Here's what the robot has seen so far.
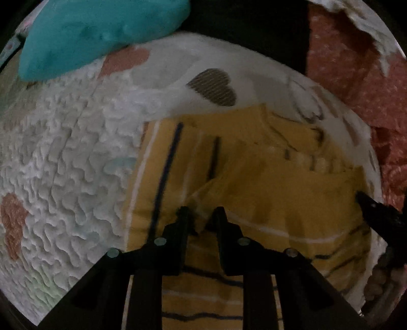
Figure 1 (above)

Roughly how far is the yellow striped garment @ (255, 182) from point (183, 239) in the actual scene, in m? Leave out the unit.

0.083

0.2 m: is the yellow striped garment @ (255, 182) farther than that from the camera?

no

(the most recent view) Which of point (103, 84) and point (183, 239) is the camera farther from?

point (103, 84)

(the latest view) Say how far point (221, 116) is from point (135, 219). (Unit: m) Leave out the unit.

0.140

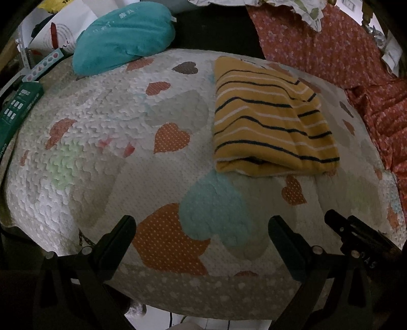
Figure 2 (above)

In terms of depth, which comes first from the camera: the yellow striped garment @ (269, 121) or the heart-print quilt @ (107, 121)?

yellow striped garment

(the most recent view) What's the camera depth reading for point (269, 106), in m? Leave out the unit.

0.202

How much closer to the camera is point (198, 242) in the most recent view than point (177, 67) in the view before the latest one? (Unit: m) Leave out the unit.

0.041

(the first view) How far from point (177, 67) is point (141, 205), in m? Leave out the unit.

0.202

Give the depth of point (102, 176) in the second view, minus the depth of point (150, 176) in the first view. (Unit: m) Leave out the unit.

0.066

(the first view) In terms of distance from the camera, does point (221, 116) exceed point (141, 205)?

yes

